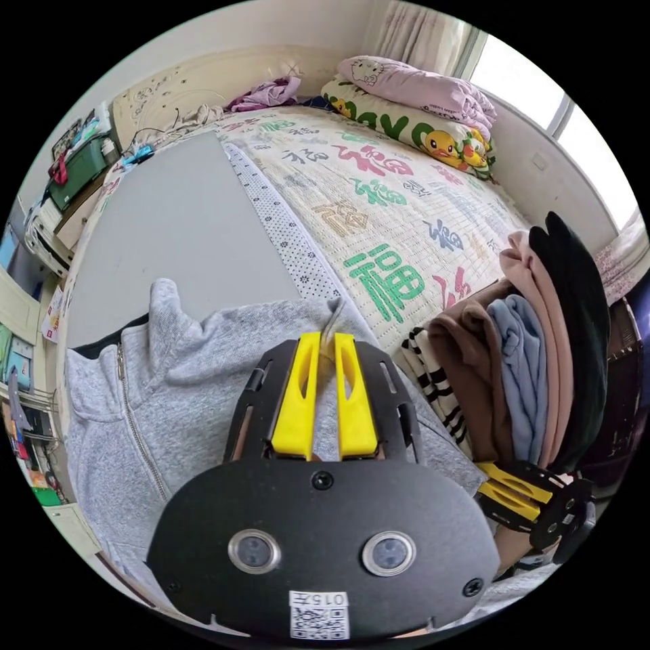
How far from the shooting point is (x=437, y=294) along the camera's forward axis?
0.236m

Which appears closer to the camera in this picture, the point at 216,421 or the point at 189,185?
the point at 216,421

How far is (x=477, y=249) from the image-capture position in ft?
0.953

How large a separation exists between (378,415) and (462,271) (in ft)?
1.004

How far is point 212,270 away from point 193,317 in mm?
63

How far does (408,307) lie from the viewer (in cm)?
22.2

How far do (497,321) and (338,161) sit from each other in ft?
1.499

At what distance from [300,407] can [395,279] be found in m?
0.209

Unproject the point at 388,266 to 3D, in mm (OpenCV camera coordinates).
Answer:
(80, -85, 236)

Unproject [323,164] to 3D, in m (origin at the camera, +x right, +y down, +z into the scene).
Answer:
(-0.009, -0.365, 0.324)

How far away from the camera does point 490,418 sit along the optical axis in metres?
0.152

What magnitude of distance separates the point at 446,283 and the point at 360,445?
0.890 feet

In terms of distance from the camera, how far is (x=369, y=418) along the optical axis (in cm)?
7.0

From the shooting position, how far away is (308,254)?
0.734ft

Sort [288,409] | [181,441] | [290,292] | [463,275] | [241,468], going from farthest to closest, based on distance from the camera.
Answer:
1. [463,275]
2. [290,292]
3. [181,441]
4. [288,409]
5. [241,468]

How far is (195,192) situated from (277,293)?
310 mm

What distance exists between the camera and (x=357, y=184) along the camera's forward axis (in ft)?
0.993

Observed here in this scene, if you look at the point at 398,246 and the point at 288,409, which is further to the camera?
the point at 398,246

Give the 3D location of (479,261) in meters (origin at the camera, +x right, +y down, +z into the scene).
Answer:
(0.290, -0.134, 0.281)

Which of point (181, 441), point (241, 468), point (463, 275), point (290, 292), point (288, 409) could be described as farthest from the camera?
point (463, 275)

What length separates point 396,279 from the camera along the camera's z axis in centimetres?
23.1

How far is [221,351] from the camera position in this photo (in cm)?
15.0

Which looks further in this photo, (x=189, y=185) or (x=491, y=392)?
(x=189, y=185)
